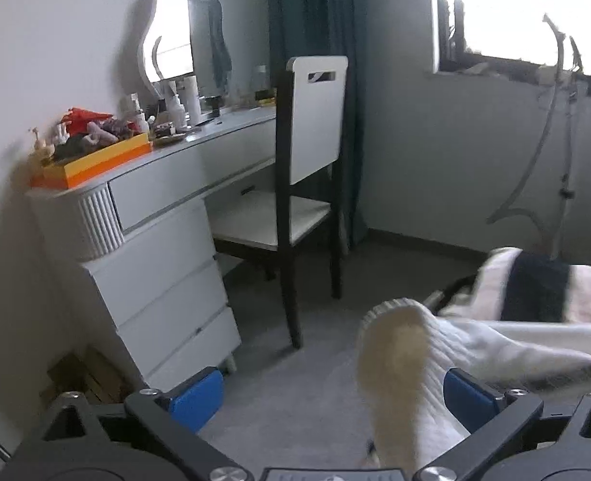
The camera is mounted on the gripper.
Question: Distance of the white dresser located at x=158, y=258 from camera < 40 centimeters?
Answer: no

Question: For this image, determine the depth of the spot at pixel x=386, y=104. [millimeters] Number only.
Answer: 1497

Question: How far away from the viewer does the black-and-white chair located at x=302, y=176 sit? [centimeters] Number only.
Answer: 103.1

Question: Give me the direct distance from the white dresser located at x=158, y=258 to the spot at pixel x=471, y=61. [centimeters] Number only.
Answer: 142.5

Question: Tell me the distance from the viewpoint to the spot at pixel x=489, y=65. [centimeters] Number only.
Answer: 121.7

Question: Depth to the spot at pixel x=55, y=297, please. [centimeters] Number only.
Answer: 94.2

